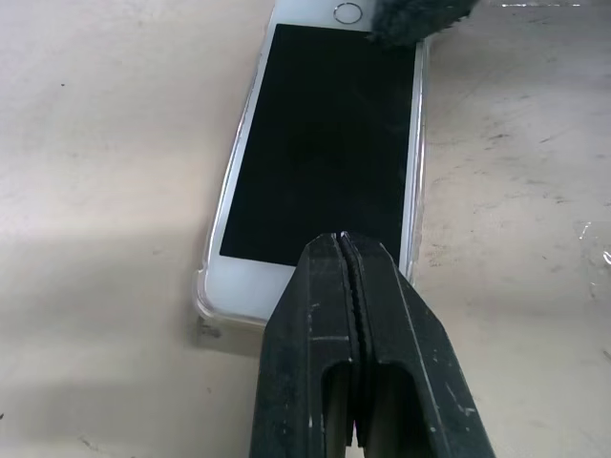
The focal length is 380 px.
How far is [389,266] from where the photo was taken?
0.079 meters

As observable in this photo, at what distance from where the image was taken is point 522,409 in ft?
0.293

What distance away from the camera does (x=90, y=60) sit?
5.77 inches

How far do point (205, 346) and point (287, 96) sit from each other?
8.3 centimetres

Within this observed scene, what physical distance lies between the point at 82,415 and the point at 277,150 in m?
0.090

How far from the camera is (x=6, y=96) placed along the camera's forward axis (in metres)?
0.139

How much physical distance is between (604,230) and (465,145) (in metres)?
0.047

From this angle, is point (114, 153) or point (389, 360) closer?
point (389, 360)

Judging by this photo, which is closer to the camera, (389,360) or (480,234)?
(389,360)

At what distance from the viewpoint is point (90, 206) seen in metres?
0.121

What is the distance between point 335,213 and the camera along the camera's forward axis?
11.0 cm

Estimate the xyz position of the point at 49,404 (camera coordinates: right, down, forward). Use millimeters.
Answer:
(-66, 45, 95)

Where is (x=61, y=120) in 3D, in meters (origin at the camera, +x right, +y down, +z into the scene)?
(-0.089, -0.040, 0.135)

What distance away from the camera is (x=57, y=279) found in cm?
11.1

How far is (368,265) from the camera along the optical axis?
0.077 meters

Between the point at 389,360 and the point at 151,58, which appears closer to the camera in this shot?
the point at 389,360

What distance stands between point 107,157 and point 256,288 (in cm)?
7.3
